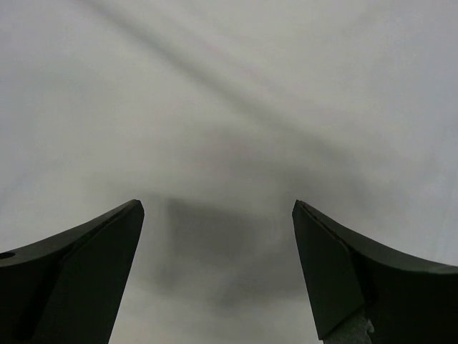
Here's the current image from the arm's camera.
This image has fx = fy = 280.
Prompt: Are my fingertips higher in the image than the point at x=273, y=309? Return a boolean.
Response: True

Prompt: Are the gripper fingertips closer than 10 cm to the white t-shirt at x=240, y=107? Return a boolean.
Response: True

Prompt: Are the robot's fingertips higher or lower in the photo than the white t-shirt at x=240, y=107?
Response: Lower

